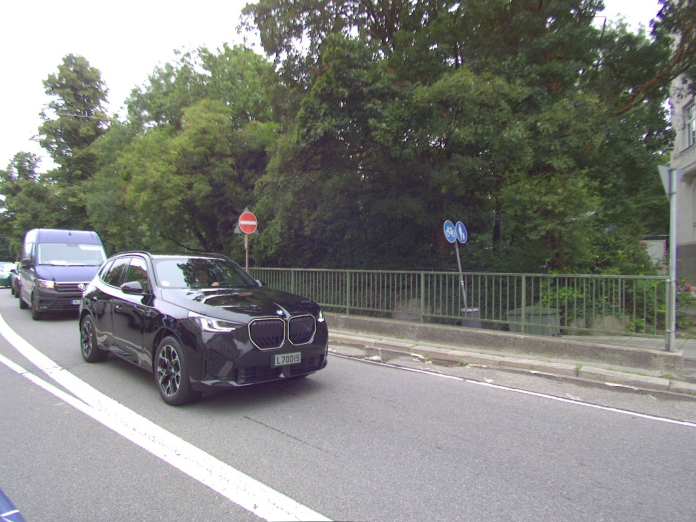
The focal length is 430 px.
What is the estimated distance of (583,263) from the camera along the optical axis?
12885 millimetres

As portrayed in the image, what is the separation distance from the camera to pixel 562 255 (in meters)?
12.8

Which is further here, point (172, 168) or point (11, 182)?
point (11, 182)

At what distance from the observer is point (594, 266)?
13867 millimetres

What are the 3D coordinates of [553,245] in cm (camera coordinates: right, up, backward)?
(700, 53, -1534)

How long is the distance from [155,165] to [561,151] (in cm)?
1591

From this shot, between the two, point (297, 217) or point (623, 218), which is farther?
point (297, 217)

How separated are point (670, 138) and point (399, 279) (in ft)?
30.8

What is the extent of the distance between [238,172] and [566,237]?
51.3 feet

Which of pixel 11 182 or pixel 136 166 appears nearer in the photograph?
pixel 136 166

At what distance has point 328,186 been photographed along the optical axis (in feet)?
57.5

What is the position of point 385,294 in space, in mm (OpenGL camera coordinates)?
(1397, -1218, -16411)

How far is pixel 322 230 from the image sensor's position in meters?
18.3

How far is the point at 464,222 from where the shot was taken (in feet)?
48.2

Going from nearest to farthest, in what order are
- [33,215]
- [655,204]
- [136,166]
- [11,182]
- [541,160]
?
[541,160]
[136,166]
[33,215]
[655,204]
[11,182]

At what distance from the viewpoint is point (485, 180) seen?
47.9 ft

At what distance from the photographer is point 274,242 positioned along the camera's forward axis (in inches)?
784

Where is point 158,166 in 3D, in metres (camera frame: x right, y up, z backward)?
(-8.43, 4.10, -18.74)

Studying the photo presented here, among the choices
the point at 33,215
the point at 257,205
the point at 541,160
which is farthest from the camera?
the point at 33,215

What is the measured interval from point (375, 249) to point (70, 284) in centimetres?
1054

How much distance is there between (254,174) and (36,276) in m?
12.6

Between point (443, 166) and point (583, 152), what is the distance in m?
4.82

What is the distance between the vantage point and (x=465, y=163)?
1267 cm
